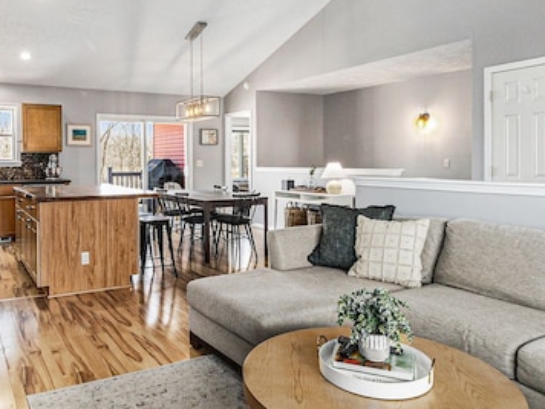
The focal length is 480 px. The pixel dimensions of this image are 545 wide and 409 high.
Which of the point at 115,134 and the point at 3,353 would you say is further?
the point at 115,134

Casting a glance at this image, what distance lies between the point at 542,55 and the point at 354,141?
13.7 ft

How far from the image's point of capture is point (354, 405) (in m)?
1.61

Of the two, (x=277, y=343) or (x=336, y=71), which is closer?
(x=277, y=343)

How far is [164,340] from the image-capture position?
3.23 metres

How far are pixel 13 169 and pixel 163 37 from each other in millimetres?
3330

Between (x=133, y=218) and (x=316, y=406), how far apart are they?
3334mm

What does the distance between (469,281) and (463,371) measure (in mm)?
1206

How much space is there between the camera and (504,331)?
7.62ft

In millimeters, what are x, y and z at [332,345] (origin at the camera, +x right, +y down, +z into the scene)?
(225, 552, 1990)

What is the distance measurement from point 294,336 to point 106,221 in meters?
2.79

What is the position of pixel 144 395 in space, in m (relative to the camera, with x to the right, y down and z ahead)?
(-0.66, 0.98, 2.45)

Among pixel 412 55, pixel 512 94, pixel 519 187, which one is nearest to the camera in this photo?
pixel 519 187

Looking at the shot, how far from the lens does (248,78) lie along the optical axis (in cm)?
835

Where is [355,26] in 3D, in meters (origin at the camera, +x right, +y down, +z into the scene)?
(1.00, -2.22, 6.15)

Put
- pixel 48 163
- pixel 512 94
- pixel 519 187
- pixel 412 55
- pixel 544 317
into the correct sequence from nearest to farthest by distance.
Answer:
pixel 544 317 < pixel 519 187 < pixel 512 94 < pixel 412 55 < pixel 48 163

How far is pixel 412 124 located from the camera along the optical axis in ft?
25.4

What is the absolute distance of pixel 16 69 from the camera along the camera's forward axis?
6.59 m

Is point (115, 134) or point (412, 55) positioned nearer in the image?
point (412, 55)

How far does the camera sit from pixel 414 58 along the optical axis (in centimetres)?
583

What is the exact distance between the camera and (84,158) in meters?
7.79

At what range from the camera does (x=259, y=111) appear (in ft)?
26.8

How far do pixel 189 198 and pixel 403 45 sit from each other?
295 centimetres
